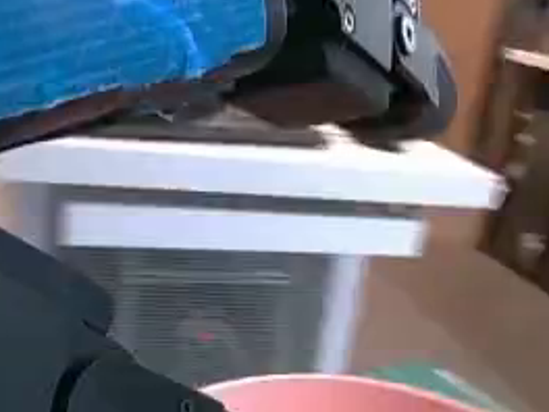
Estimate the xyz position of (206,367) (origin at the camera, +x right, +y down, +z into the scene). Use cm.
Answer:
(-11.2, 26.8, 133.9)

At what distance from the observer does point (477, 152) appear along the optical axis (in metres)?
3.74

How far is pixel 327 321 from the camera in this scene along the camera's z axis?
1.36 m

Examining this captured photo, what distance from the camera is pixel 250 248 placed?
3.772 ft

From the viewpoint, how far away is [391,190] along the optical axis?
3.840 ft

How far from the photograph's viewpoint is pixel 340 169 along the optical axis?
1137 mm

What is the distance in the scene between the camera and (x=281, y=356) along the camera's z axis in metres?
1.37

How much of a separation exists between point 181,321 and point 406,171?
0.42 m

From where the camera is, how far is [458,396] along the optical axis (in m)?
0.60

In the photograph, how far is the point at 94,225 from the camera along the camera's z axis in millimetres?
1069

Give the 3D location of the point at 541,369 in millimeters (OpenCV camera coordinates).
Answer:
(829, 506, 2477)

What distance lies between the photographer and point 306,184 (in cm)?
112.8

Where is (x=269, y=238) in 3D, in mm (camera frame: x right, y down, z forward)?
(-7, 47, 1151)
